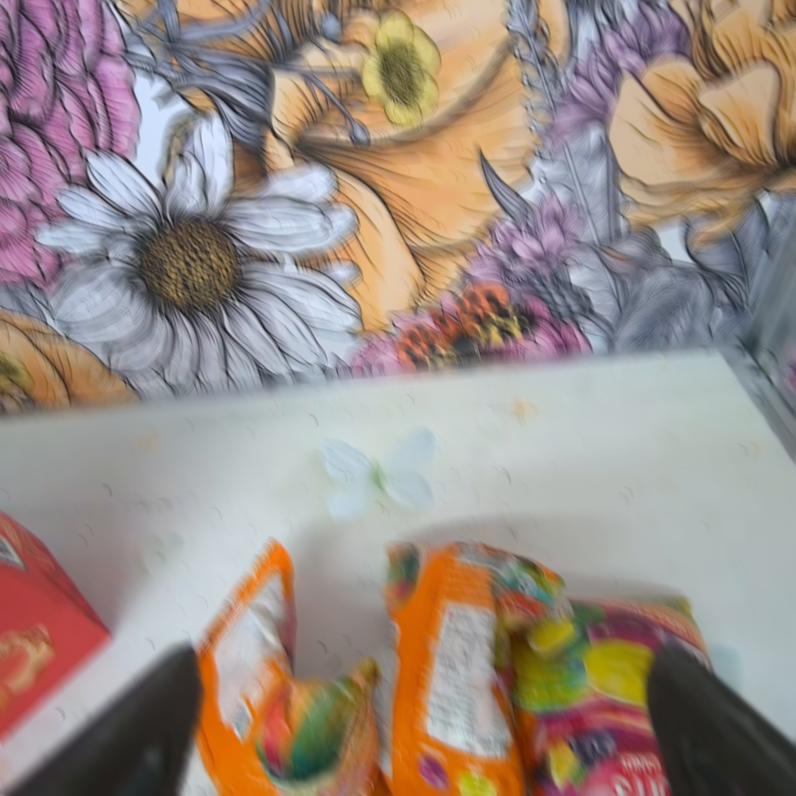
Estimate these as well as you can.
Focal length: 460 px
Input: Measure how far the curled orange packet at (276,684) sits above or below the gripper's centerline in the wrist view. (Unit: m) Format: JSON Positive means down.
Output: {"down_m": 0.123}
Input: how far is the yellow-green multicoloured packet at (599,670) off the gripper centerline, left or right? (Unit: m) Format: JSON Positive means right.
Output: {"right_m": 0.093}
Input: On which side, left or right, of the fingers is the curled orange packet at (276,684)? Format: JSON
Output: {"answer": "left"}
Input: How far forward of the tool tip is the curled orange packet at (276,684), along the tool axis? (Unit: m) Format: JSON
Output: {"answer_m": 0.082}
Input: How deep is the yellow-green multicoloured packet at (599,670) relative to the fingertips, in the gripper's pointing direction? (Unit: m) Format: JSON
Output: {"answer_m": 0.094}
